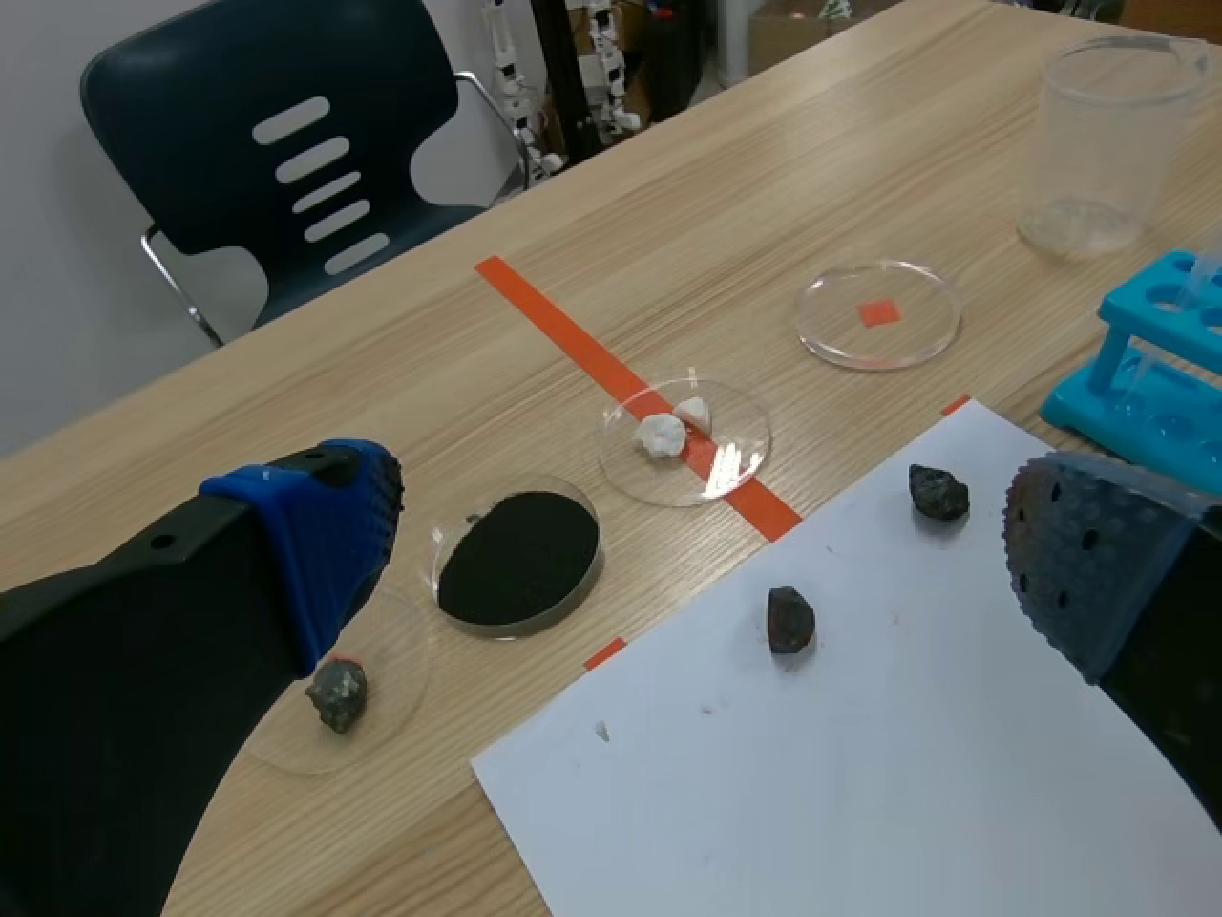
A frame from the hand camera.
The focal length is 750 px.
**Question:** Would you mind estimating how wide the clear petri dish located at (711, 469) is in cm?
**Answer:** 9.0 cm

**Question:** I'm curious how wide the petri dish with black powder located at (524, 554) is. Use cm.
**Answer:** 8.5 cm

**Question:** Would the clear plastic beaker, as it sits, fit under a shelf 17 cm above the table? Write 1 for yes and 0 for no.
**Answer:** 1

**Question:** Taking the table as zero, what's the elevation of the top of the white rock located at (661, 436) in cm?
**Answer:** 1.5 cm

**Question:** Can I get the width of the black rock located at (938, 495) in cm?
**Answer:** 2.3 cm

